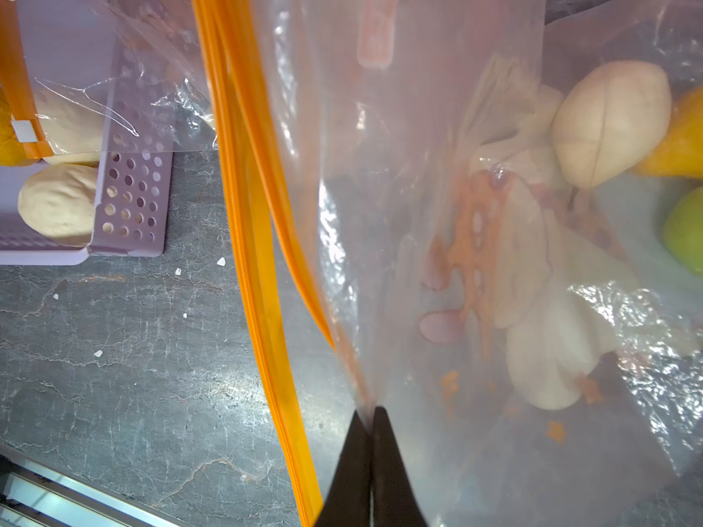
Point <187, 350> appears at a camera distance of 0.32 m.
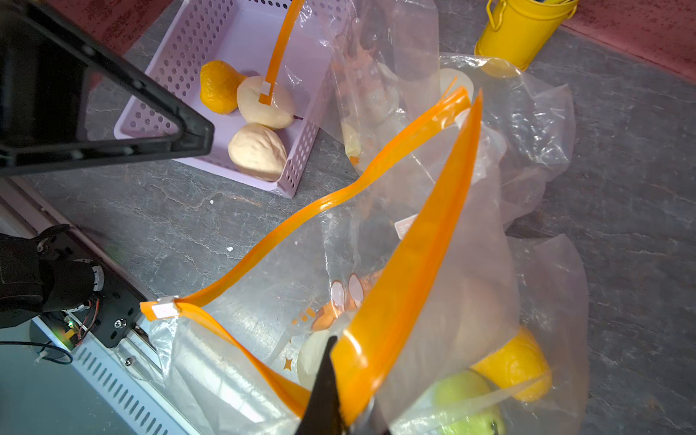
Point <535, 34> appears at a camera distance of 0.33 m.
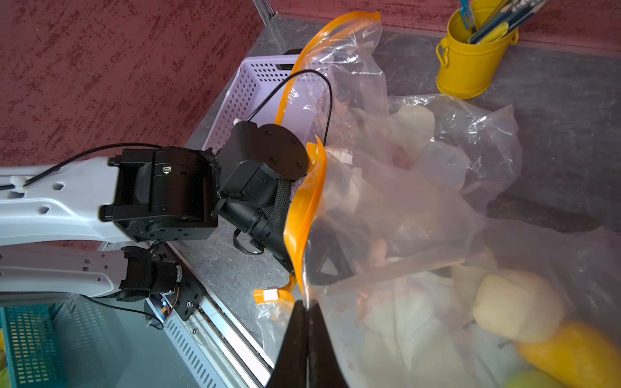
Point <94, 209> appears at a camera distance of 0.17 m.
